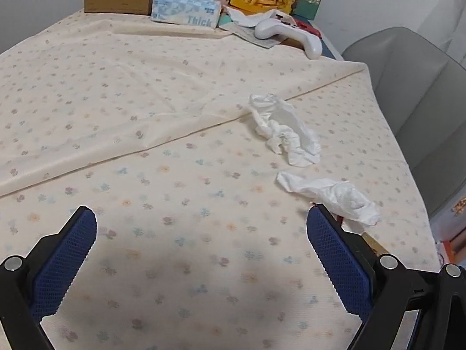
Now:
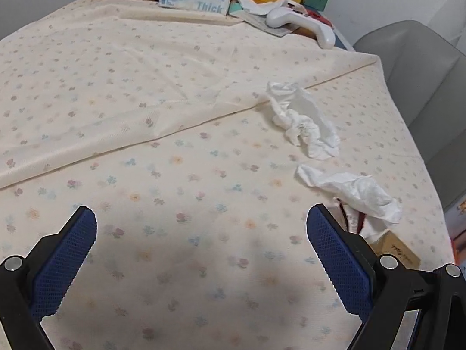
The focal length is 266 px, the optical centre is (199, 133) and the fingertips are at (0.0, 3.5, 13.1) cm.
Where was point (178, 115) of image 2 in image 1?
[166, 127]
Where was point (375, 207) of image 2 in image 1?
[350, 210]
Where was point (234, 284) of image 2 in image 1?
[215, 280]
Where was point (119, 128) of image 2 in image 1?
[111, 139]
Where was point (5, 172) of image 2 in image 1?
[9, 180]
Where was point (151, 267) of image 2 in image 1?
[140, 265]
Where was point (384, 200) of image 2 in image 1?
[358, 204]
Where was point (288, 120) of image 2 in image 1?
[269, 130]
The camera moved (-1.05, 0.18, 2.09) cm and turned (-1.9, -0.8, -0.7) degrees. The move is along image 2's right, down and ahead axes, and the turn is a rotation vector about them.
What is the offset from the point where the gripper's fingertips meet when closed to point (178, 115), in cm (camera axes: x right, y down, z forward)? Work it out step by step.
Same point in image 1: (166, 127)
Lens distortion: small
With the camera's turn undone = (166, 127) rotated by (1.9, 0.8, 0.7) degrees = (170, 118)
Disparity in x = 170 - 178 = -8 px, too small to triangulate
Estimated depth ≈ 25.2 cm
Right of the camera = (x - centre x) · depth / focal length = (178 - 199) · 25.2 / 266 = -2.0 cm
Down from the camera = (y - centre y) · depth / focal length = (115 - 133) · 25.2 / 266 = -1.7 cm
Offset = (right, down, depth) - fingertips = (-2.0, -1.7, 25.2) - (0.0, 3.5, 13.1) = (-2.0, -5.2, 12.1) cm
Between the fingers? no
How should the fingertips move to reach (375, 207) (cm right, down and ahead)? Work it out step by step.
Same point in image 1: (350, 210)
Lens distortion: too large to triangulate
Estimated depth ≈ 17.1 cm
Right of the camera ≈ 13.9 cm
Down from the camera ≈ 5.8 cm
Offset = (right, down, depth) - fingertips = (13.9, 5.8, 17.1) - (0.0, 3.5, 13.1) = (13.9, 2.3, 4.0) cm
Between the fingers? no
